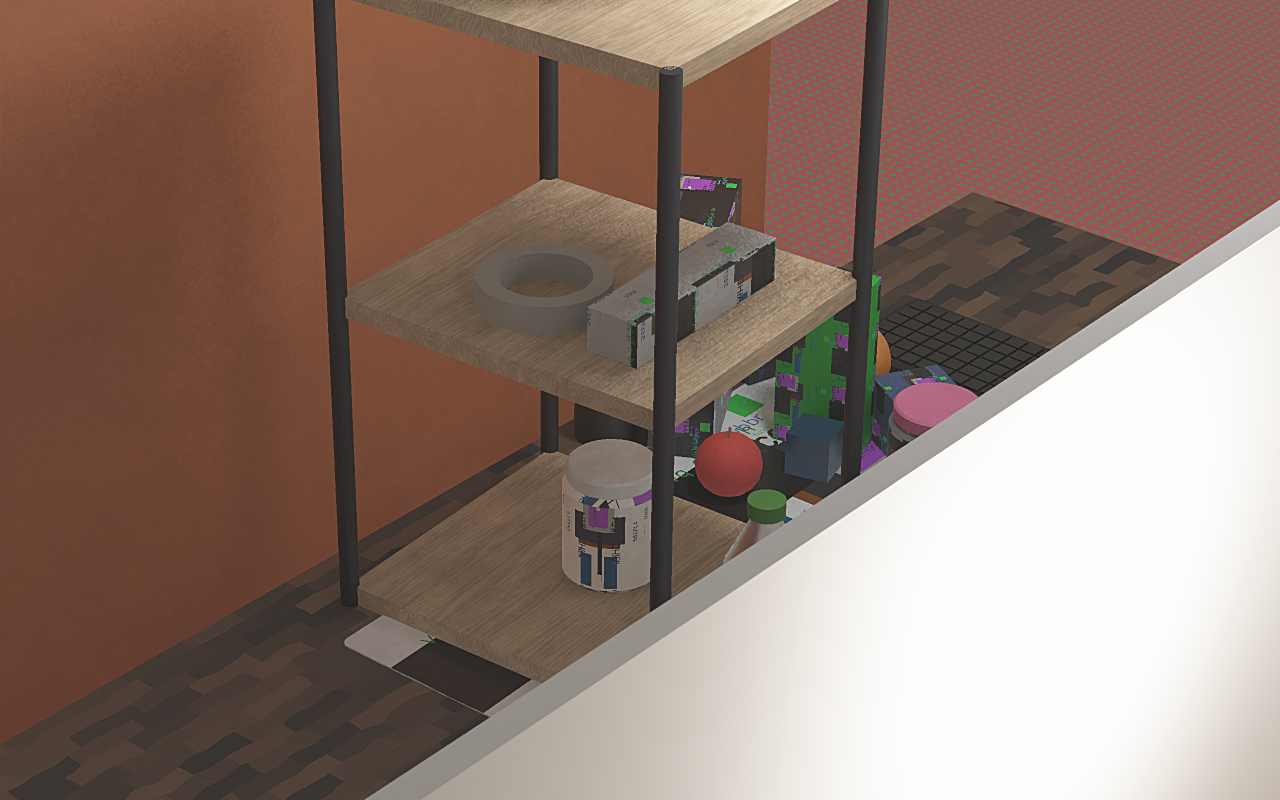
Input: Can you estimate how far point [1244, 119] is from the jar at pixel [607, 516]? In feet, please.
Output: 9.2
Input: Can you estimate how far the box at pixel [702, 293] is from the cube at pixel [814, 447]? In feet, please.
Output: 1.3
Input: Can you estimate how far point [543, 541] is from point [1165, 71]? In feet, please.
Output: 9.5
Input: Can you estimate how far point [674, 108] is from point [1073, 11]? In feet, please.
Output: 11.4
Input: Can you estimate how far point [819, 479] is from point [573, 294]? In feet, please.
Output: 1.5
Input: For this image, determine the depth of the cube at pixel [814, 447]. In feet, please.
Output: 8.3
